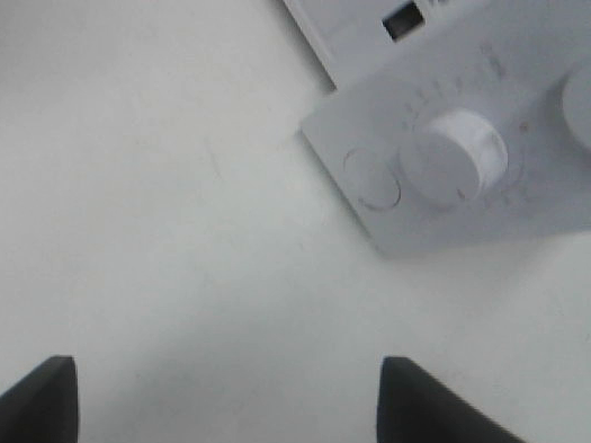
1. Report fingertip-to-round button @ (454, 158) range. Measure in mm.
141
